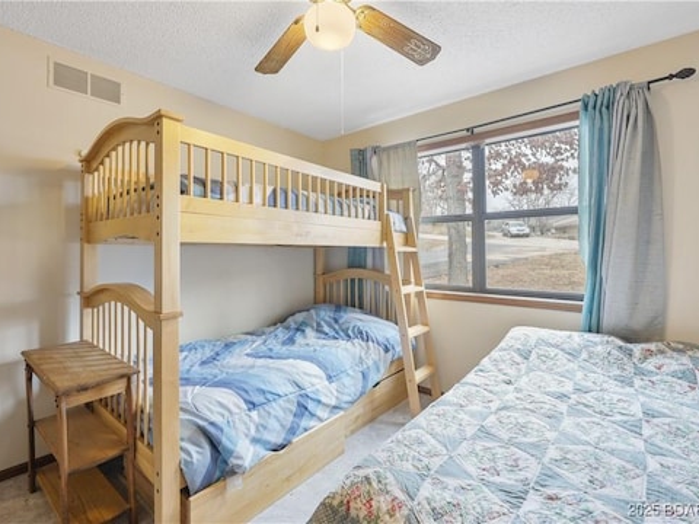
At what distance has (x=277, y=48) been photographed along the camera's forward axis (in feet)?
5.51

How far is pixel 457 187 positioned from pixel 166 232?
2.36 m

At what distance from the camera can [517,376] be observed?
5.85ft

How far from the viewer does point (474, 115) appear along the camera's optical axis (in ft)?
9.17

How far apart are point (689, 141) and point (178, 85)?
127 inches

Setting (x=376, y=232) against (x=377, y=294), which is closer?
(x=376, y=232)

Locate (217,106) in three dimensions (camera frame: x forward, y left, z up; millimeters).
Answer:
(2815, 1072, 1256)

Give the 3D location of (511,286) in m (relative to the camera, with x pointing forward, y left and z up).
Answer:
(2.76, -1.24, -0.18)

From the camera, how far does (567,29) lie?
200 cm

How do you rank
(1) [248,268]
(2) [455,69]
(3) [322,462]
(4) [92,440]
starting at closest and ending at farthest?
(4) [92,440] < (3) [322,462] < (2) [455,69] < (1) [248,268]

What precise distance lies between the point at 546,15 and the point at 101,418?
3.13 metres

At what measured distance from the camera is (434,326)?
3.00 m

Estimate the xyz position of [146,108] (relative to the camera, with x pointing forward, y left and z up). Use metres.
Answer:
(2.38, 1.40, 1.06)

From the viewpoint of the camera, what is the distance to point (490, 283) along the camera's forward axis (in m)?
2.85

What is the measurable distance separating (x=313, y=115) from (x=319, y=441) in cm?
258

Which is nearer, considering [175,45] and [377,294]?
[175,45]

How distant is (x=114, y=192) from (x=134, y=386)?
0.96 metres

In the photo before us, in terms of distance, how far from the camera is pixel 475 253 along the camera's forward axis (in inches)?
114

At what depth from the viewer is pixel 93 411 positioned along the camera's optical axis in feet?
6.24

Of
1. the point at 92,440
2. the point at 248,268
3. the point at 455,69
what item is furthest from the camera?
the point at 248,268

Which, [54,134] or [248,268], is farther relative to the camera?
[248,268]

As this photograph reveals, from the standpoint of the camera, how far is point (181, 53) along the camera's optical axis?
2.10 m

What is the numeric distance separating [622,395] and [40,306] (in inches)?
118
